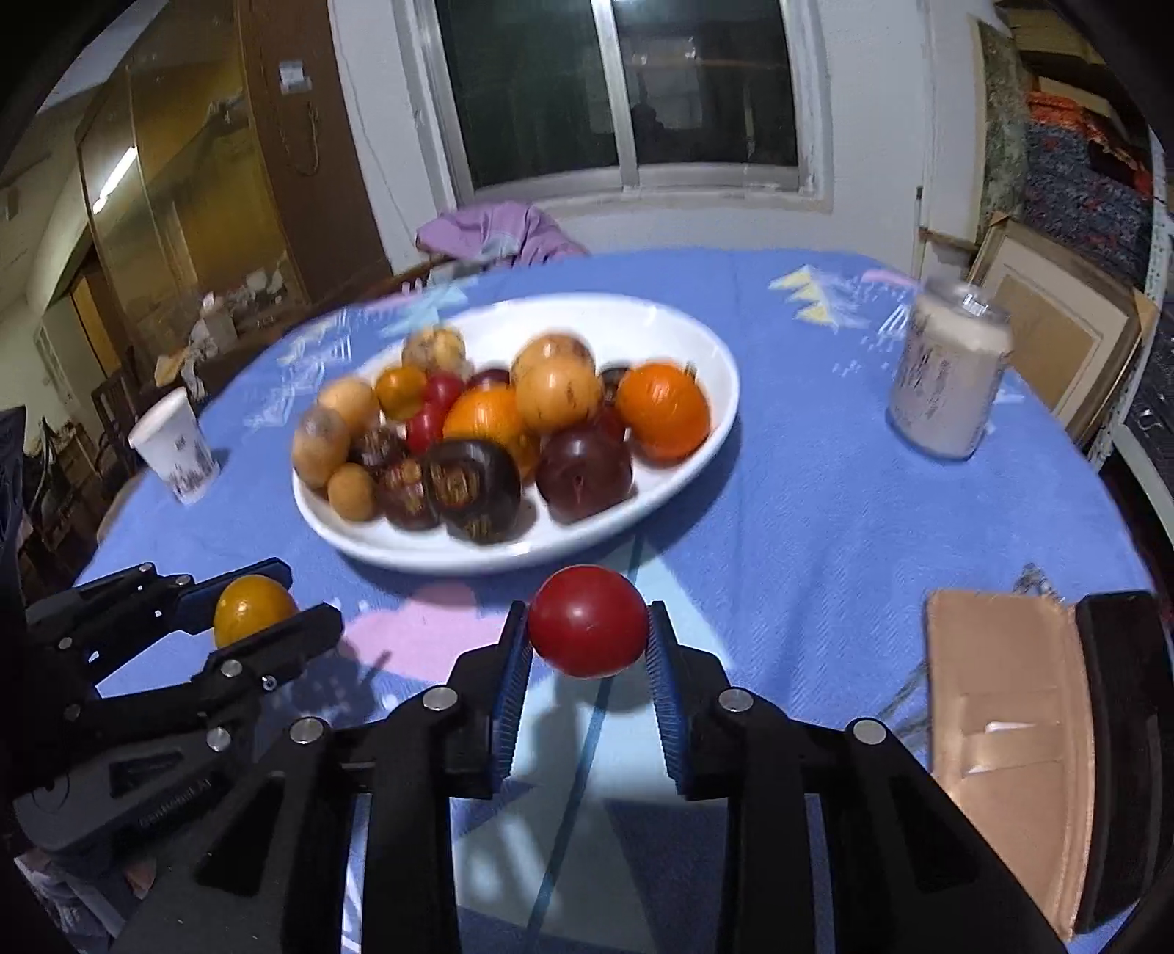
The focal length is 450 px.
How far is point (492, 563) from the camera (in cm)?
15.7
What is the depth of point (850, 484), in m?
0.199
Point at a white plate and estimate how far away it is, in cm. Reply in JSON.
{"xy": [621, 329], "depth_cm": 30.0}
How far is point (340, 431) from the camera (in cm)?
19.9
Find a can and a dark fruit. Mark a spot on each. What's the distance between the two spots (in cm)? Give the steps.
Can: pixel (955, 356), depth ≈ 16.1 cm
Dark fruit: pixel (585, 468), depth ≈ 17.4 cm
Gap across the image ≈ 19.2 cm
Depth gap = 17.4 - 16.1 = 1.3 cm
Total distance = √(gap across the image² + depth gap²) = √(19.2² + 1.3²) = 19.2 cm
